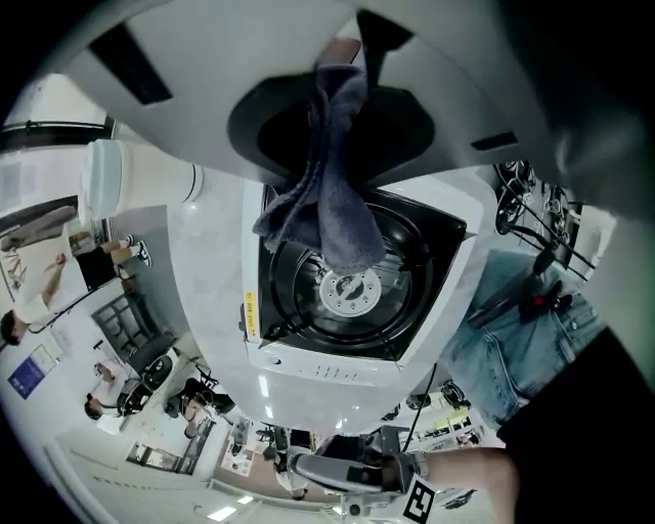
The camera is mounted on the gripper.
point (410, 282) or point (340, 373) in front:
Point (410, 282).
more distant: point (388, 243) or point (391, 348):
Point (391, 348).
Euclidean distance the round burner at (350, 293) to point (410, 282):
2.4 inches.
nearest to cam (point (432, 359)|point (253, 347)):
Point (253, 347).
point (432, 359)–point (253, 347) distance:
17.1 inches.
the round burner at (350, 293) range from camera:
5.7 inches.
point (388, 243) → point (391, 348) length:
6.2 inches.
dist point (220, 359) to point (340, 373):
15.0 inches.
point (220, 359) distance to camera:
14.5 inches.
